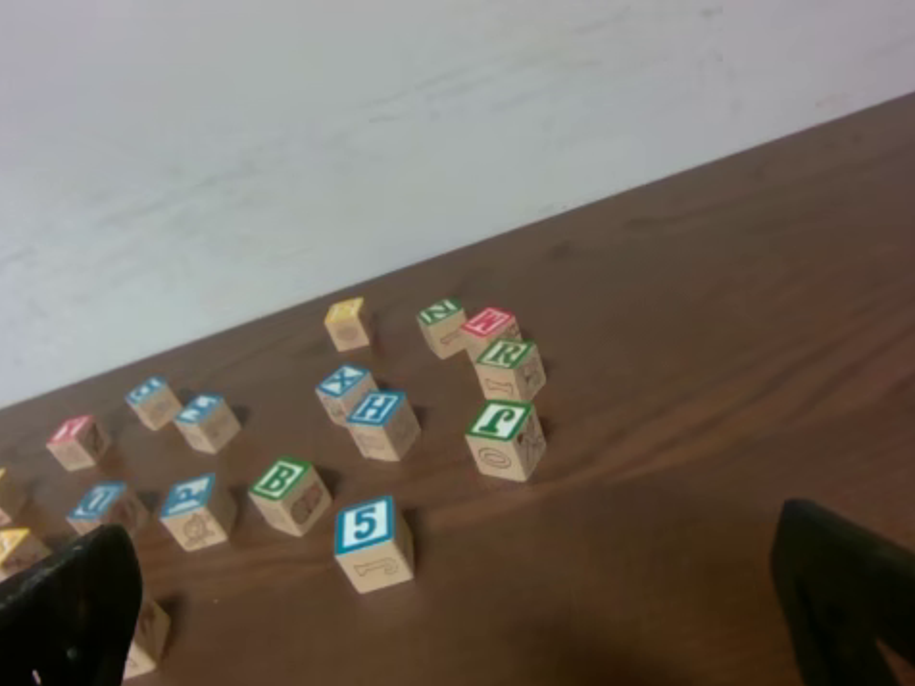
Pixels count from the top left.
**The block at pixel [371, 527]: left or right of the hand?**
left

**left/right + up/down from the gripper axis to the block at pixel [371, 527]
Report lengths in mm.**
34 millimeters left, 135 millimeters down

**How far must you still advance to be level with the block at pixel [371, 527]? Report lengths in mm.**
165 millimeters

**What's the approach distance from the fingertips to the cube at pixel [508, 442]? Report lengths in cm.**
19.9 centimeters

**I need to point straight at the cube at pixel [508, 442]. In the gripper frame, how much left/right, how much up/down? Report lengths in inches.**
1.3 inches right, 4.3 inches down

